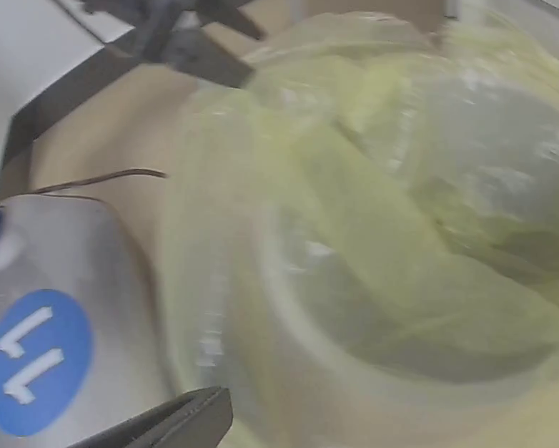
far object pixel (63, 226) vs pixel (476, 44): pixel (63, 226)
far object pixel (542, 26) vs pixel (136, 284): pixel (542, 26)
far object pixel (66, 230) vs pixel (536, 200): pixel (66, 230)
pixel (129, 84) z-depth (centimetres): 89.9
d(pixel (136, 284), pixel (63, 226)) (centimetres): 8.5
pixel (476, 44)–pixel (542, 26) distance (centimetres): 49.6
